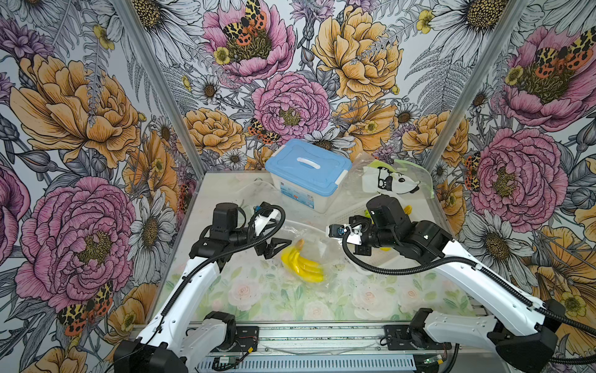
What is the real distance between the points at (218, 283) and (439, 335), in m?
0.721
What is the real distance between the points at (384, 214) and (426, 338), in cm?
40.3
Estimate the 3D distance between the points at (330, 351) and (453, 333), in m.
0.365
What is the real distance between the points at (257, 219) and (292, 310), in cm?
38.1
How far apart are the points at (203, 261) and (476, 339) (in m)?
0.611
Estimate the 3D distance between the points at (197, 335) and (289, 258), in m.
0.356
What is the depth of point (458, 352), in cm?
71.6
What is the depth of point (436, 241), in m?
0.471
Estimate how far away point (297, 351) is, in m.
0.737
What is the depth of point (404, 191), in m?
1.072
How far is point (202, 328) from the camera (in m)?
0.593
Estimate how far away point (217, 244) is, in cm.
55.7
